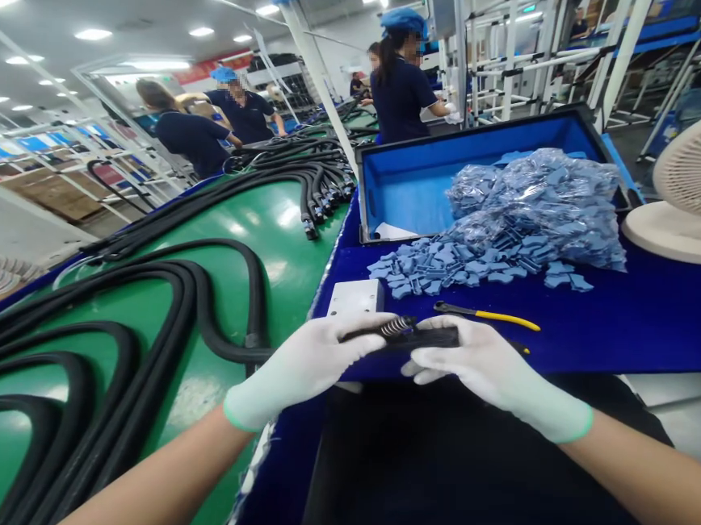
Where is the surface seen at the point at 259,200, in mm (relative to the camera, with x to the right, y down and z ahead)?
(-835, -777, 2562)

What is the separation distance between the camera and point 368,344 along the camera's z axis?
0.282 metres

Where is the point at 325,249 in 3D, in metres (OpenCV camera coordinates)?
(-0.078, -0.059, 0.883)

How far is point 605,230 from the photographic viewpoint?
342 mm

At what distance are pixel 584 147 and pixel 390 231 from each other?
58.1 centimetres

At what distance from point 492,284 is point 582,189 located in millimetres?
261

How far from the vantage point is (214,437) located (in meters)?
0.240

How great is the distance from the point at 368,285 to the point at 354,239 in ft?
1.112

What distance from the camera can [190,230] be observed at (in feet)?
6.466

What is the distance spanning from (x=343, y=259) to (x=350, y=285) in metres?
0.164

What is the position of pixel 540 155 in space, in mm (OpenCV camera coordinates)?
(336, -252, 394)

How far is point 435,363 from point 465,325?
6.2 centimetres

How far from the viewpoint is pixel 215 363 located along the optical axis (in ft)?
2.065

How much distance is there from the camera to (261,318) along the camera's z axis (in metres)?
0.624

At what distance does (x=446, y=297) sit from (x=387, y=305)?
11.3cm

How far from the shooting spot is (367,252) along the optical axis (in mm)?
624

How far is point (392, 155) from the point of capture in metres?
0.789

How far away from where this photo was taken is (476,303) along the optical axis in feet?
1.362
